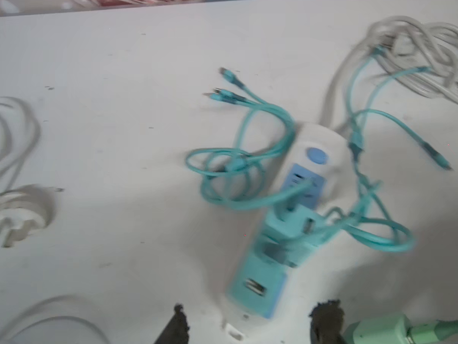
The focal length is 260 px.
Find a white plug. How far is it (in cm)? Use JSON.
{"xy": [18, 211], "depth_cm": 20.6}
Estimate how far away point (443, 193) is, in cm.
27.4
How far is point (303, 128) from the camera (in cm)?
27.2
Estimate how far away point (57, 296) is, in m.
0.208
